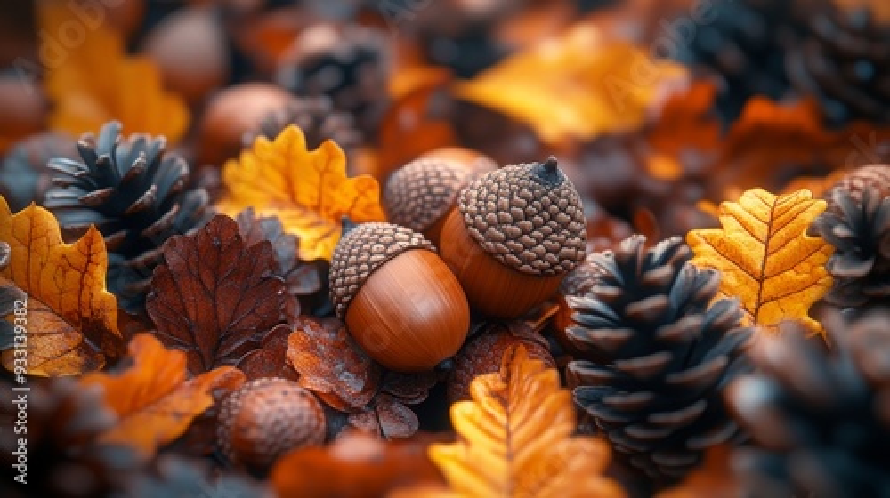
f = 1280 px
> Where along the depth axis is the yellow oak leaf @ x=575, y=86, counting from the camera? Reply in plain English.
Seen from the camera, the yellow oak leaf @ x=575, y=86 lies at a depth of 31.6 cm.
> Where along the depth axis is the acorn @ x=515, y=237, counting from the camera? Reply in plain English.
Seen from the camera, the acorn @ x=515, y=237 lies at a depth of 21.3 cm.
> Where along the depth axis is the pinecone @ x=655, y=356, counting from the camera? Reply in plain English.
Seen from the camera, the pinecone @ x=655, y=356 lies at a depth of 19.5 cm.
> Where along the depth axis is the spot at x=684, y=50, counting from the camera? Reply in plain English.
Seen from the camera, the spot at x=684, y=50 lies at a depth of 31.7 cm.
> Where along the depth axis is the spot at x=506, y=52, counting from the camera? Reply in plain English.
Seen from the camera, the spot at x=506, y=52 lies at a depth of 33.4 cm.
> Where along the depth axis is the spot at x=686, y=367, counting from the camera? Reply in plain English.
Seen from the camera, the spot at x=686, y=367 lies at a depth of 19.9 cm.
